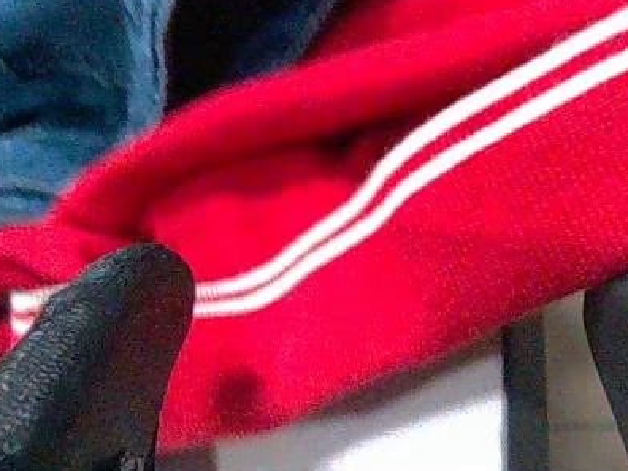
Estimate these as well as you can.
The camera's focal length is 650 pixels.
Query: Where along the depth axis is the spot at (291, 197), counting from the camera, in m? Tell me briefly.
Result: Roughly 0.135 metres.
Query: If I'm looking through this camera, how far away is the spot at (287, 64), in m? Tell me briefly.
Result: It's roughly 0.151 metres from the lens.
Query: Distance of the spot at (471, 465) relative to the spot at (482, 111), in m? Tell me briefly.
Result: Around 0.062 metres, point to point.
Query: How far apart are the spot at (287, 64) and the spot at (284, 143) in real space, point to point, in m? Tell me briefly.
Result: They're about 0.028 metres apart.
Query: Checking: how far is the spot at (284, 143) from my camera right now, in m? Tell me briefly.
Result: About 0.133 metres.
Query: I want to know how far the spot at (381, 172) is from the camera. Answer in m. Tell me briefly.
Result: Approximately 0.109 metres.
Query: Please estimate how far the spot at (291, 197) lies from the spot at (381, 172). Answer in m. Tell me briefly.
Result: The distance is about 0.030 metres.
